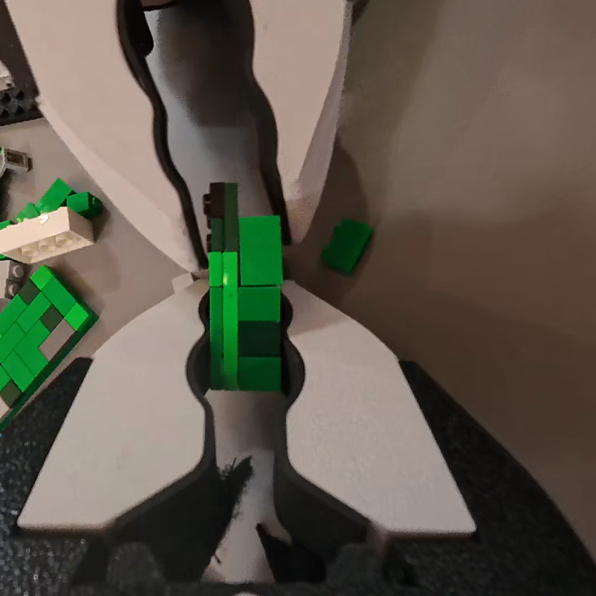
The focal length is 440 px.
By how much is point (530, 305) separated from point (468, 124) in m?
0.063

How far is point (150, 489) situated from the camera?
0.064 meters

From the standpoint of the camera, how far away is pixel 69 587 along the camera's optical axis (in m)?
0.051

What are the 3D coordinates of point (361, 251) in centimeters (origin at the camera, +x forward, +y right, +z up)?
(14.5, 1.8, 1.4)

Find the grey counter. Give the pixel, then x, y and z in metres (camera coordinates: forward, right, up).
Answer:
[538, 191], at (0.148, 0.072, 0.032)

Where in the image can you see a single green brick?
(347, 248)

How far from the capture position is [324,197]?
158 millimetres

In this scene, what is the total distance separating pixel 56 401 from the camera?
7.7 cm

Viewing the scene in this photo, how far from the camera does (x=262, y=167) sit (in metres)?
0.115

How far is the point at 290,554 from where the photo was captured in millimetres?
134

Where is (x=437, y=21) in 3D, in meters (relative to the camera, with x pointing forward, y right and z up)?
(0.165, 0.046, 0.095)

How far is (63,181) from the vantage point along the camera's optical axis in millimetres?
177

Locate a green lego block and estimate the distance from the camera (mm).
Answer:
(248, 304), 100 mm

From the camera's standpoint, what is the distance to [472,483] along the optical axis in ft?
0.238
